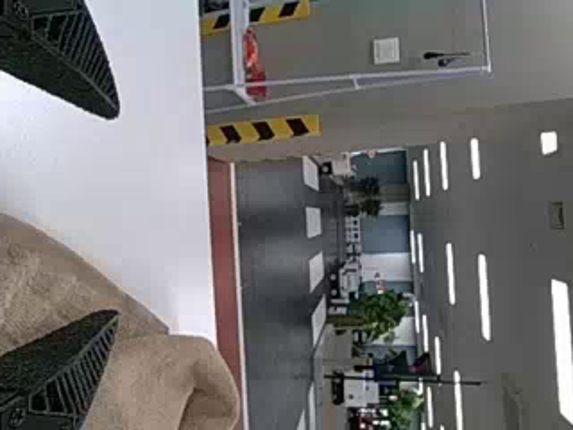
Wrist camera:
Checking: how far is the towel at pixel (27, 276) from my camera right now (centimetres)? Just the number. 23.7
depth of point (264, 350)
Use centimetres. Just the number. 367.6
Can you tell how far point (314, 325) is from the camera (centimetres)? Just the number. 657.5
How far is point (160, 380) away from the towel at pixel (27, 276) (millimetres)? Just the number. 133
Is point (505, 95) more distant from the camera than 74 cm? yes
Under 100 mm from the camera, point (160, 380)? no
